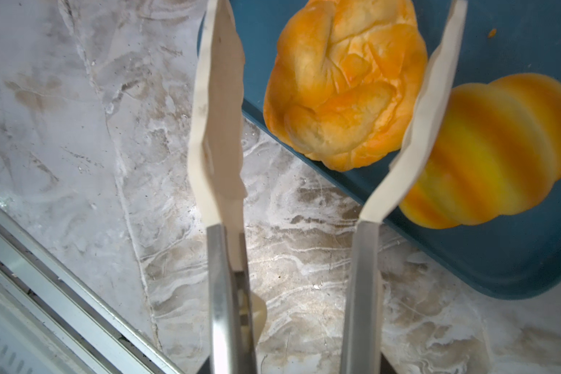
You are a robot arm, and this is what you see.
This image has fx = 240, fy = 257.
Q: Relative to the striped croissant, is steering to the right a move toward or away from it?
A: toward
Q: If this photo were flipped top to bottom, would the bun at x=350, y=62 appear to the right or left of the striped croissant?
A: left
Q: Scanning this photo from top to bottom, which do you reach first, the bun or the striped croissant?
A: the bun
